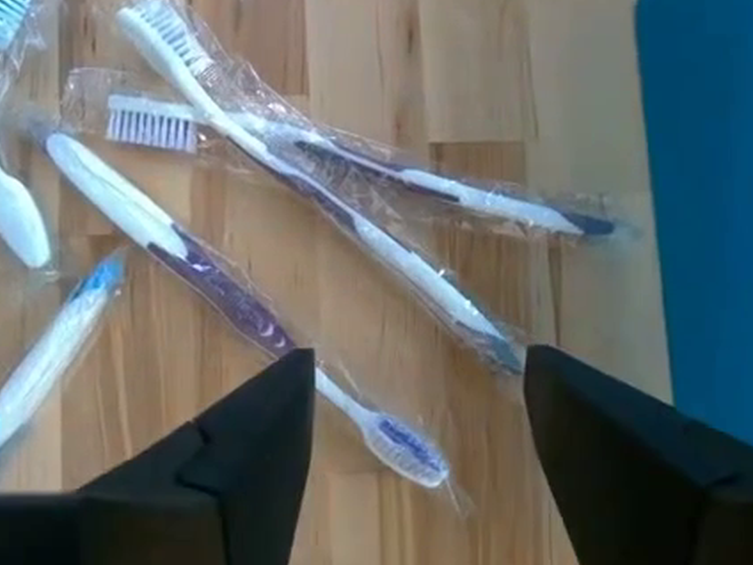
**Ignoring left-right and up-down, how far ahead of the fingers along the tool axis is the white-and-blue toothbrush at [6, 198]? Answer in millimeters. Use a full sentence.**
To be level with the white-and-blue toothbrush at [6, 198], the gripper must still advance 82 mm.

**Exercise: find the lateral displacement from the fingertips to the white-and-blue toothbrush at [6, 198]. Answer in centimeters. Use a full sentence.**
With respect to the gripper tips, the lateral displacement of the white-and-blue toothbrush at [6, 198] is 12.8 cm to the left.

